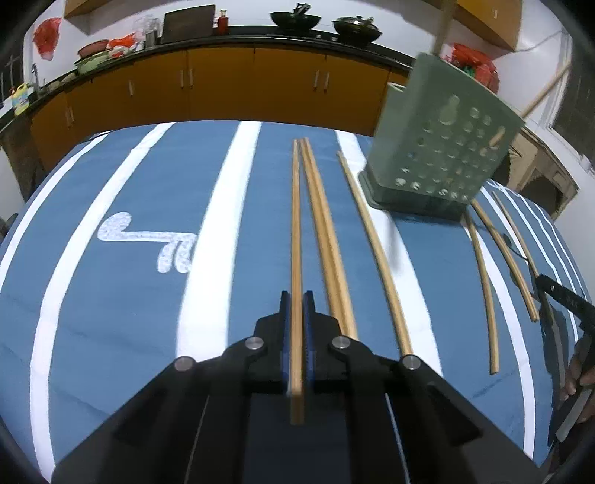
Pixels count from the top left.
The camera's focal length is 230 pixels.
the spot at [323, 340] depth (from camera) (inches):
3
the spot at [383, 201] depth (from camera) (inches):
8
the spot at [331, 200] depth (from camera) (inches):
8
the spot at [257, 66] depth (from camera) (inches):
38
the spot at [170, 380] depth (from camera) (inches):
2
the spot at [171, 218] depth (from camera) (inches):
6
